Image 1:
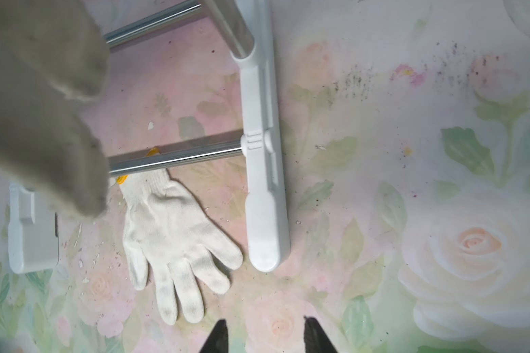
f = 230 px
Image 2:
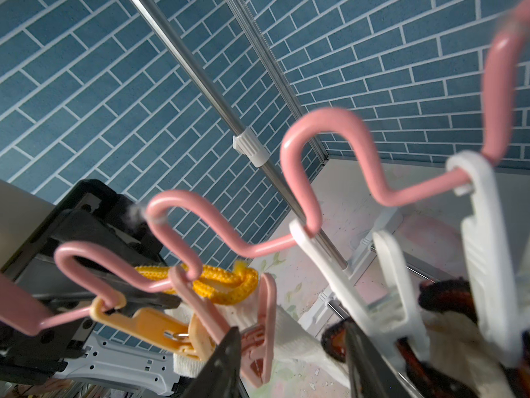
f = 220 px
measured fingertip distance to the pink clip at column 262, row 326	19 millimetres
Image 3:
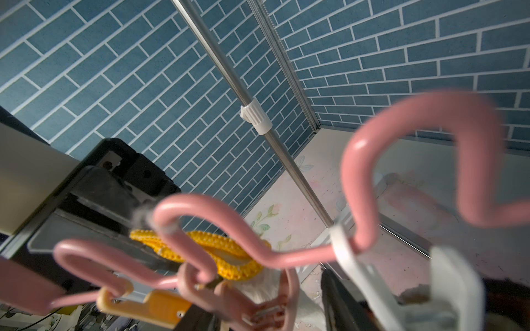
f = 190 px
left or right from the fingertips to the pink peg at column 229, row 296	left
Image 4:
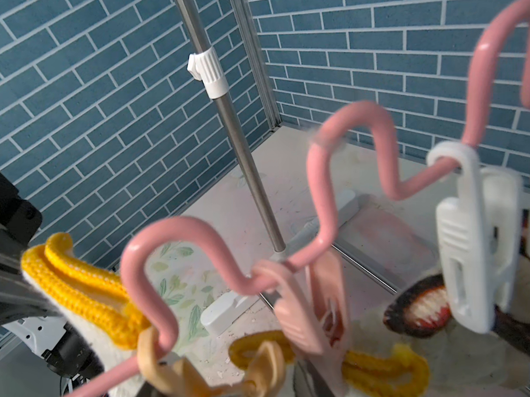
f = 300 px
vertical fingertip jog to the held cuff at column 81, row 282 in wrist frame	15 millimetres up
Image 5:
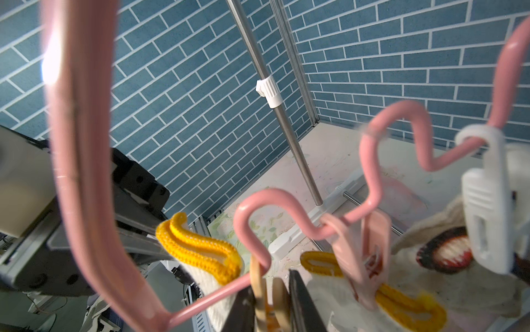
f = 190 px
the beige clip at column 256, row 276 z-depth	78 millimetres
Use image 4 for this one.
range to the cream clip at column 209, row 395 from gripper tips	14 millimetres
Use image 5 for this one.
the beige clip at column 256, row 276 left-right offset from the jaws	5 millimetres left
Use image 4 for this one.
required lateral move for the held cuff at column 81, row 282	left
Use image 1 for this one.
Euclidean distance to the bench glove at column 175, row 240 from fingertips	215 millimetres
